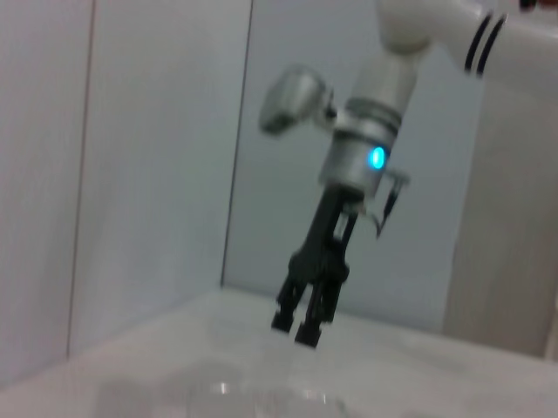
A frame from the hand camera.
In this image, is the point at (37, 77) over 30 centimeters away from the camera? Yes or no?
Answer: Yes
